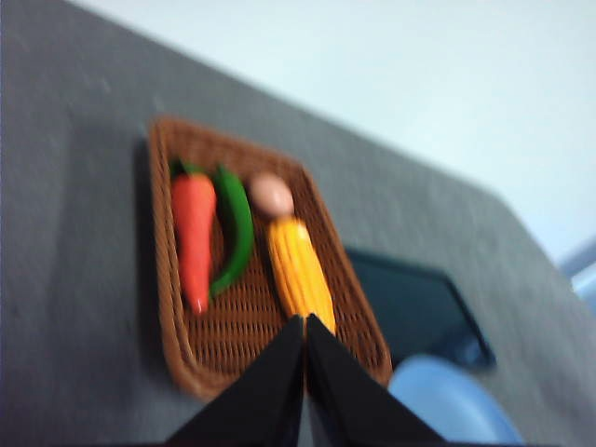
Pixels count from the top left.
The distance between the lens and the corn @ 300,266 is 39.8cm.
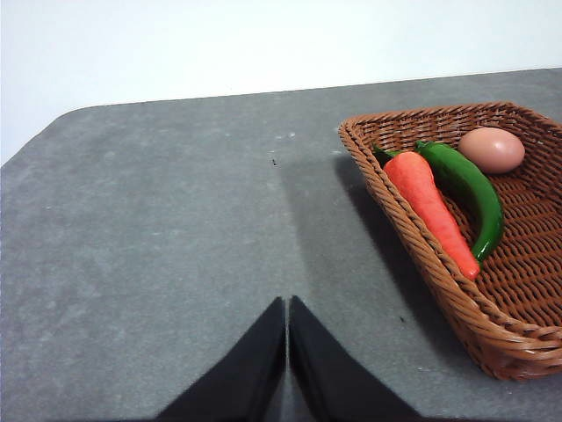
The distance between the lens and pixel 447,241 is 27.7cm.
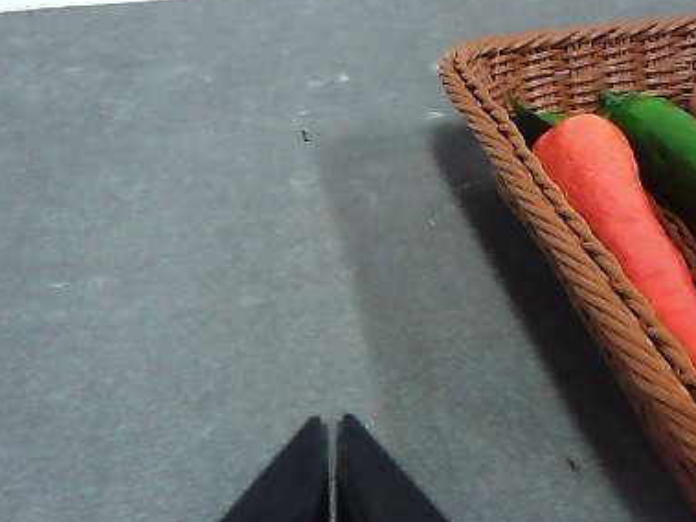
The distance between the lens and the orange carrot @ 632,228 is 30.7cm.
